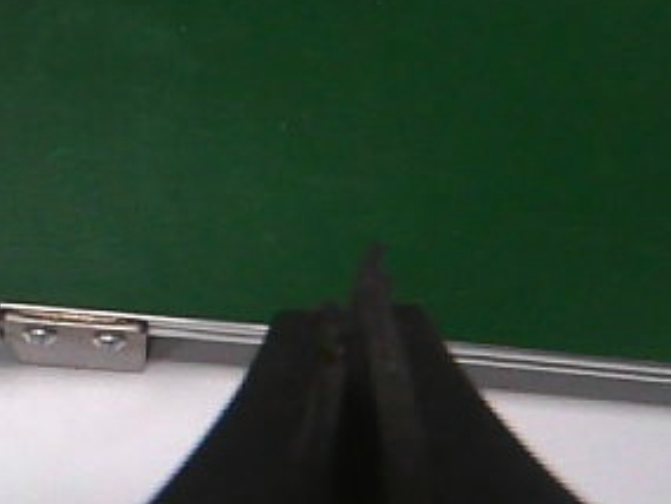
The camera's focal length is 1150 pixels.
### Estimate how far from the lens pixel <210, 224> is. Roughly is fine.
28 centimeters

### Need depth of pixel <443, 234> from the camera. Roughly is fine.
29 centimeters

### Depth-wise, pixel <646, 295> or pixel <326, 375>: which comes first?
Pixel <326, 375>

### Is the camera more than 10 centimeters away from pixel <231, 123>? Yes or no?
Yes

### What's the range from the camera to pixel <206, 347>? Roughly is fine.
34 centimeters

### Is the separation between pixel <34, 401> and the camera under 70 centimeters? Yes or no?
Yes

### How far is it from pixel <326, 375> over to pixel <443, 234>? Roughly is fine.
18 centimeters

